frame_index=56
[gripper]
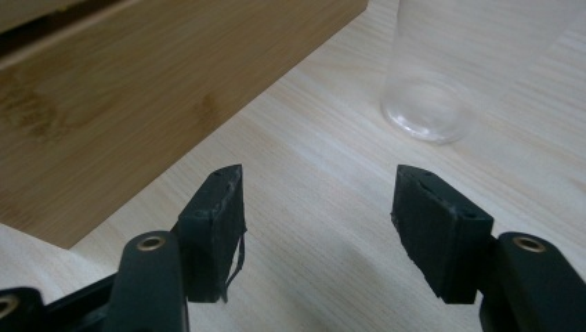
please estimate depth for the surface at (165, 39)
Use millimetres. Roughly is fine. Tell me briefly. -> Depth: 108 mm.
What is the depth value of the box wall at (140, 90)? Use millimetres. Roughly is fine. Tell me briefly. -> I'd estimate 112 mm.
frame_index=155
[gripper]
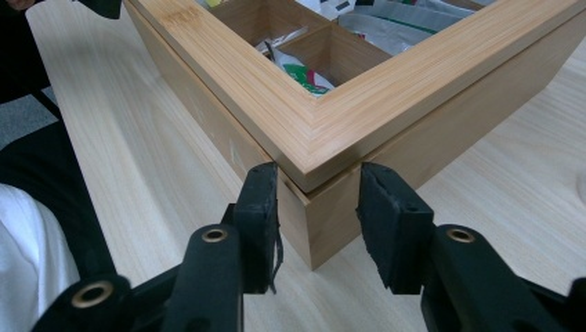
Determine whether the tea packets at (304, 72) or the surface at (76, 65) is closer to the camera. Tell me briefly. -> That's the tea packets at (304, 72).
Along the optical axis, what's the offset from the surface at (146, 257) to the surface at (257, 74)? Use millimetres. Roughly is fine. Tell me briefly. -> My estimate is -73 mm.
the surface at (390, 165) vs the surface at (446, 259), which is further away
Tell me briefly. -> The surface at (390, 165) sits farther back.
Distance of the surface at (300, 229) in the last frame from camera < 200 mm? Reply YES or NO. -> YES.
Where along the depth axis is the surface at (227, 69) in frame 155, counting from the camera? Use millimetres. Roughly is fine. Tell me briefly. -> Somewhere near 104 mm.
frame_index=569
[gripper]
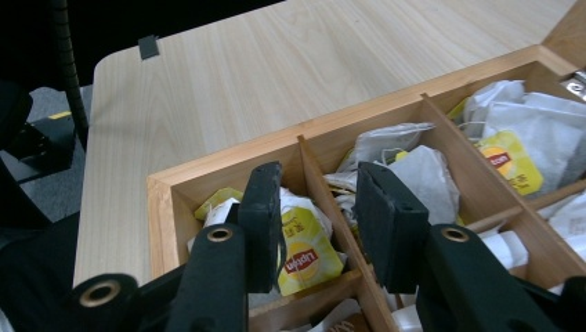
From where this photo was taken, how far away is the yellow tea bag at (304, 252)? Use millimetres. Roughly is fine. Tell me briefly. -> Depth: 119 mm.
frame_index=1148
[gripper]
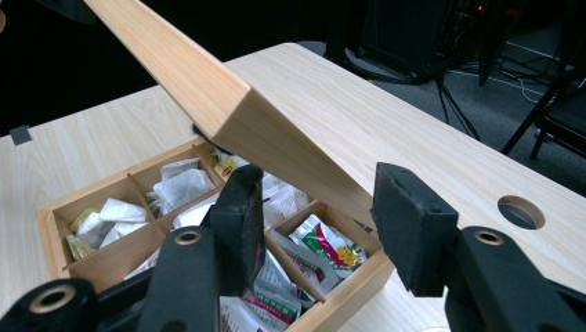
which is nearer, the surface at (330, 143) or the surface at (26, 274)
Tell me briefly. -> The surface at (26, 274), it seems.
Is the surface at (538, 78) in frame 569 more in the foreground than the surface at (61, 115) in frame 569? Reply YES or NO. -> YES.
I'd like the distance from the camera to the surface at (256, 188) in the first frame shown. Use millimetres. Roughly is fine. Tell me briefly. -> I'd estimate 140 mm.
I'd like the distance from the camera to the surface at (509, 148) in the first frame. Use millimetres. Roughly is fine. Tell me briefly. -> 149 mm or so.
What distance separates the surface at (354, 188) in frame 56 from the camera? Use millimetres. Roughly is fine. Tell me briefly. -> Estimated at 139 mm.
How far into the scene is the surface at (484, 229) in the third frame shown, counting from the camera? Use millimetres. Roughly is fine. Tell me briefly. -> The depth is 118 mm.
